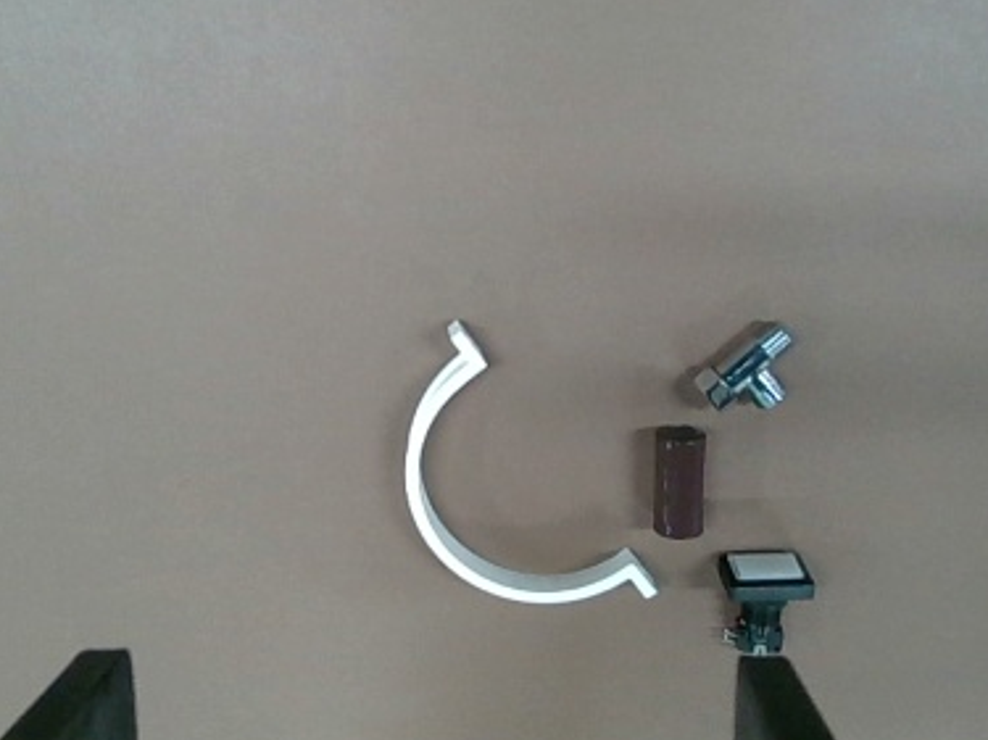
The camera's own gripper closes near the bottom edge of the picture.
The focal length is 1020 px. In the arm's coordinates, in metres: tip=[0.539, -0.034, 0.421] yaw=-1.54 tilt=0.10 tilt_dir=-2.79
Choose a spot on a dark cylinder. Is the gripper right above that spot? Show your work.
Dark cylinder: pixel (681, 446)
Going straight down, the gripper lands at: (457, 302)
Error right in the picture ≈ 0.125 m
Error up in the picture ≈ -0.083 m
Picture right, in the arm's axes = (cos(yaw), sin(yaw)) = (cos(-1.54), sin(-1.54)) = (0.031, -1.000)
Picture up, in the arm's axes = (-sin(yaw), cos(yaw)) = (1.000, 0.031)
Move = error right × picture right + error up × picture up = 0.125 × (0.031, -1.000) + (-0.083) × (1.000, 0.031) = (-0.079, -0.128) m
New position = tip + move = (0.539, -0.034) + (-0.079, -0.128) = (0.460, -0.162) m
Length of the move = √((-0.079)² + (-0.128)²) = 0.150 m
Lined up (within 0.02 m)? 0.150 ≥ 0.02, so no
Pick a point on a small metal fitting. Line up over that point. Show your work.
Small metal fitting: pixel (739, 375)
Going straight down, the gripper lands at: (457, 302)
Error right in the picture ≈ 0.158 m
Error up in the picture ≈ -0.043 m
Picture right, in the arm's axes = (cos(yaw), sin(yaw)) = (cos(-1.54), sin(-1.54)) = (0.031, -1.000)
Picture up, in the arm's axes = (-sin(yaw), cos(yaw)) = (1.000, 0.031)
Move = error right × picture right + error up × picture up = 0.158 × (0.031, -1.000) + (-0.043) × (1.000, 0.031) = (-0.038, -0.159) m
New position = tip + move = (0.539, -0.034) + (-0.038, -0.159) = (0.501, -0.193) m
Length of the move = √((-0.038)² + (-0.159)²) = 0.163 m
Lined up before the move (within 0.02 m)? 0.163 ≥ 0.02, so no
